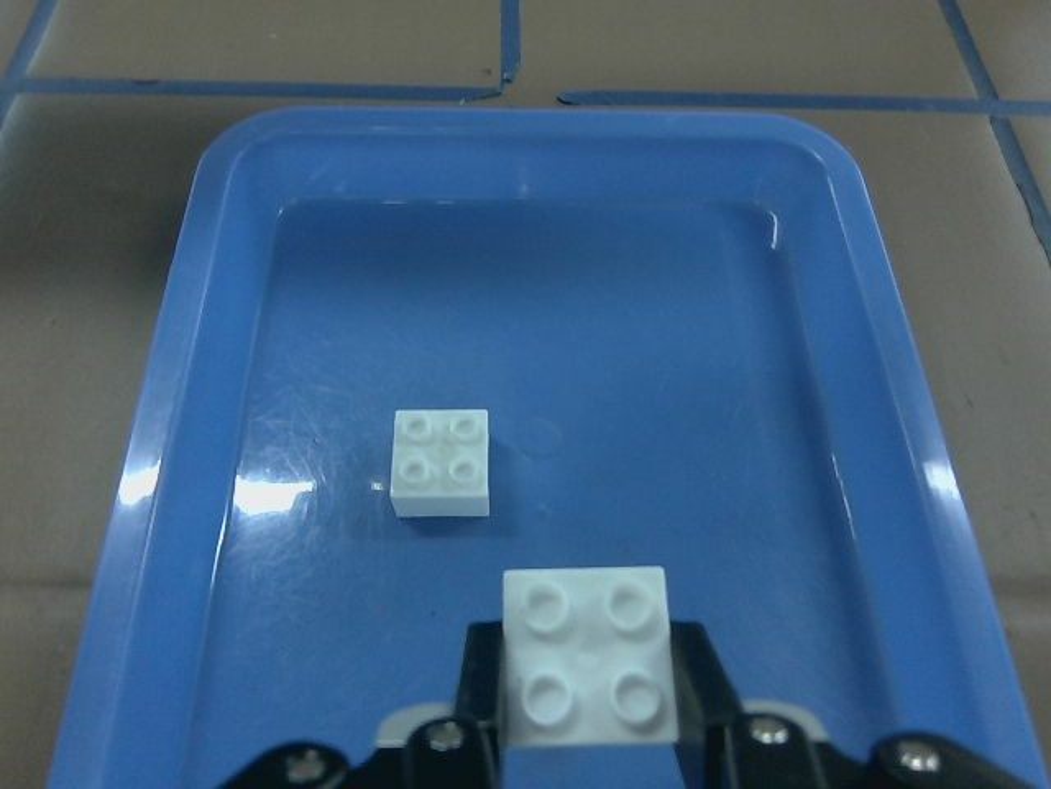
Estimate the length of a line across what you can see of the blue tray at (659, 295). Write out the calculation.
Actual span ~ 26.3 cm
Edge pixels: (129, 448), (944, 447)
Span in the image = sqrt((944 - 129)**2 + (448 - 447)**2) = 815 px
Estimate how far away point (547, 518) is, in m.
0.27
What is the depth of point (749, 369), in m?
0.30
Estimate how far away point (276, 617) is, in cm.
24.8
